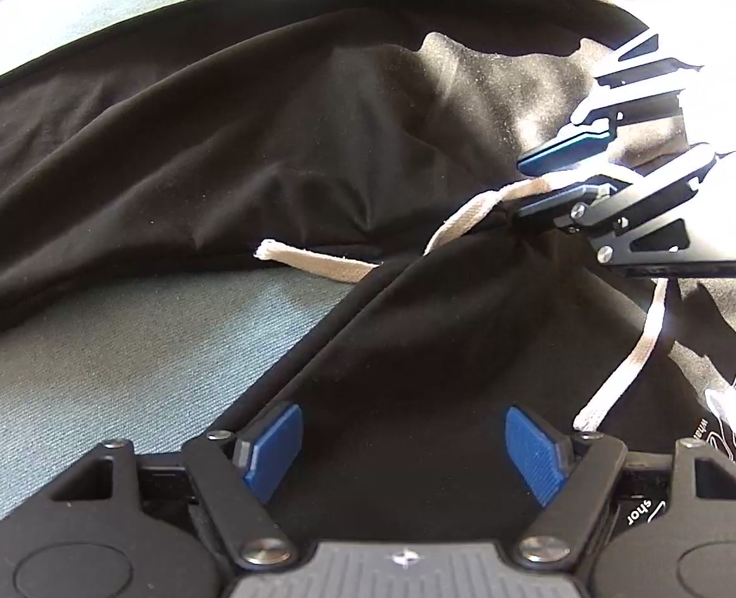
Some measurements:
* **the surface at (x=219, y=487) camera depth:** 0.08 meters
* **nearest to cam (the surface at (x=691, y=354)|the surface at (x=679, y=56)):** the surface at (x=679, y=56)
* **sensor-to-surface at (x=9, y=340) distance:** 0.17 meters
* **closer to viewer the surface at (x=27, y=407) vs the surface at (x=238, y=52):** the surface at (x=27, y=407)
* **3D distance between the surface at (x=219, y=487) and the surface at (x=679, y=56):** 0.22 meters
